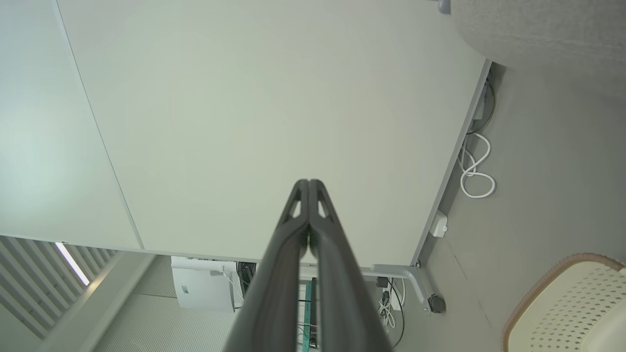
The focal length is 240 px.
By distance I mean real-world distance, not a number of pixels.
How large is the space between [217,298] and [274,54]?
1225 millimetres

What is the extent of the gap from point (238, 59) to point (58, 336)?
3169 millimetres

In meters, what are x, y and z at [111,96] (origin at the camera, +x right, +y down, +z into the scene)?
(-0.598, -0.237, 0.698)

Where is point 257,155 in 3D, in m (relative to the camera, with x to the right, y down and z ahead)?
(-0.177, -0.064, 0.789)

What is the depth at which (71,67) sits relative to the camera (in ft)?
2.159

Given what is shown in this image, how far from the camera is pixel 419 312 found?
3.541 ft

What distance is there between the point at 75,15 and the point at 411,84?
3.033 ft

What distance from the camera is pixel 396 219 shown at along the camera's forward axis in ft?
2.988

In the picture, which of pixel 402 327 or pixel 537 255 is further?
pixel 402 327

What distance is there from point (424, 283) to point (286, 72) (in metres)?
1.044

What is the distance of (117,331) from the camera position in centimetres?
245.0

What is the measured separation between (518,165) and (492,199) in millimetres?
128

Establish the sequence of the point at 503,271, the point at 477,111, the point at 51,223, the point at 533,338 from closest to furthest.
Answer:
the point at 533,338
the point at 503,271
the point at 477,111
the point at 51,223

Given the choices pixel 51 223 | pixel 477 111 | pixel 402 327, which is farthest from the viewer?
pixel 402 327

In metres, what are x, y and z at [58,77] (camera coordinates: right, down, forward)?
(-0.757, -0.291, 0.674)

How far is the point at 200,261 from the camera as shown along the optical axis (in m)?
1.106

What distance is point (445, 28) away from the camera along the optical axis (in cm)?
59.2

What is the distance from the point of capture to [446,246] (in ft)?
2.972

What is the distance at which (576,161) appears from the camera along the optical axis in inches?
17.88

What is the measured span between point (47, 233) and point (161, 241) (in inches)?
21.82

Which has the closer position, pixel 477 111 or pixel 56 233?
pixel 477 111

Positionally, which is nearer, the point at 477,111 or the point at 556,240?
the point at 556,240

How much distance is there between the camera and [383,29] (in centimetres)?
59.9
